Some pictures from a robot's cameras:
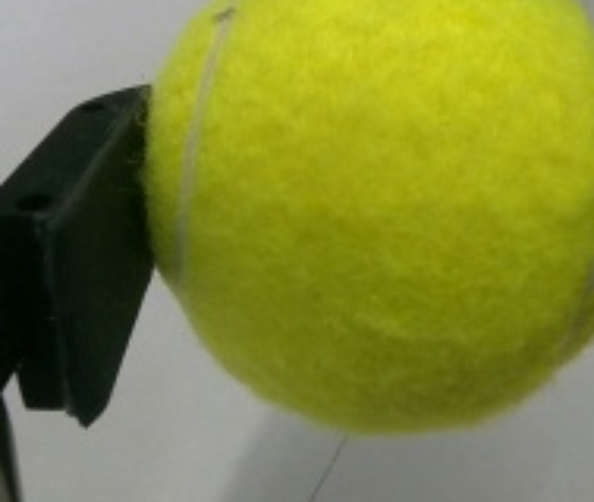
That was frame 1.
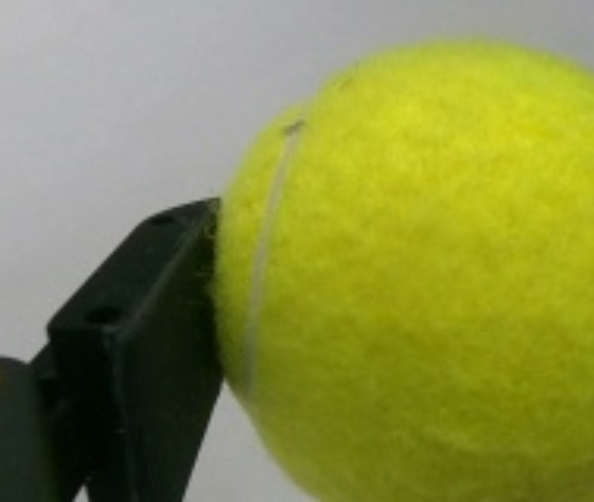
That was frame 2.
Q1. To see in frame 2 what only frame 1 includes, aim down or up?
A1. down

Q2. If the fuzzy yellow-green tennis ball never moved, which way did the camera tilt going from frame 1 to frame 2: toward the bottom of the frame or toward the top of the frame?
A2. toward the top of the frame

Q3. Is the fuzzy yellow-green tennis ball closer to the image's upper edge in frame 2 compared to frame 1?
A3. no

